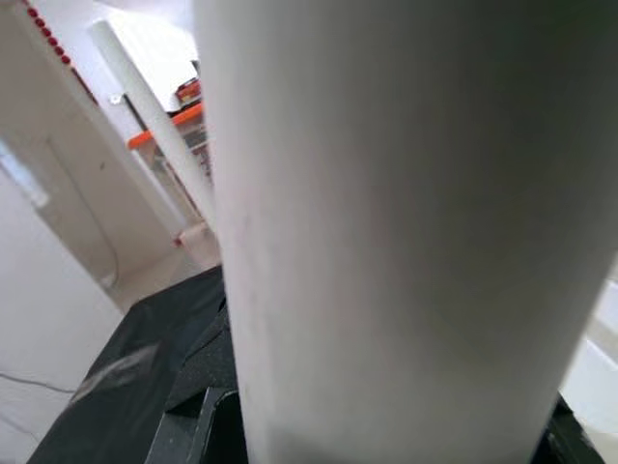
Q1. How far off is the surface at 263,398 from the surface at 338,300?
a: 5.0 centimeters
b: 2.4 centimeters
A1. b

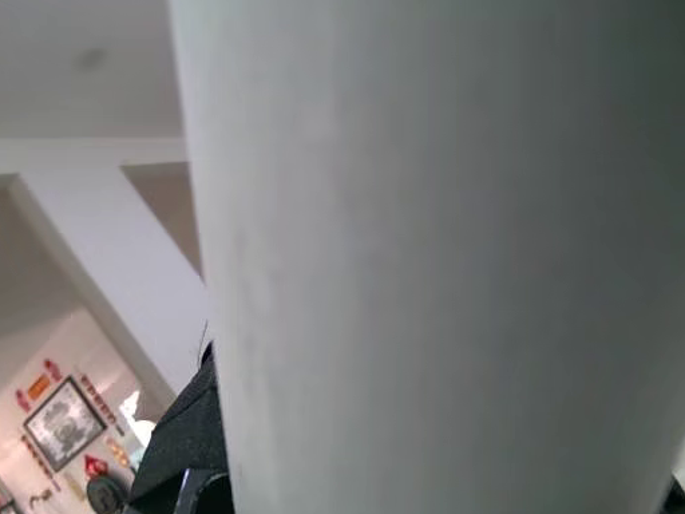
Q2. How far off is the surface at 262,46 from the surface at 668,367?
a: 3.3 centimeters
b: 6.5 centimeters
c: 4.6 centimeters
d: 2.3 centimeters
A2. c

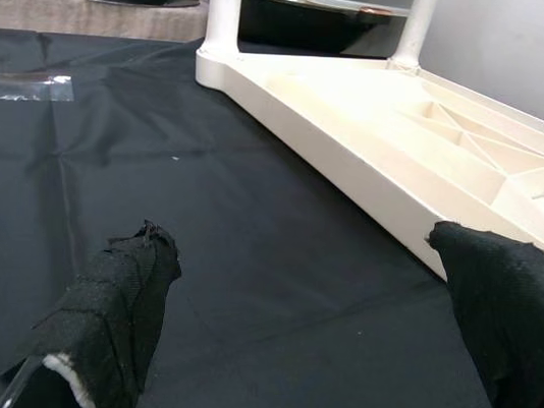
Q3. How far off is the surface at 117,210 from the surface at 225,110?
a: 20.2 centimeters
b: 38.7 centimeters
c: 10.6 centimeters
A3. a

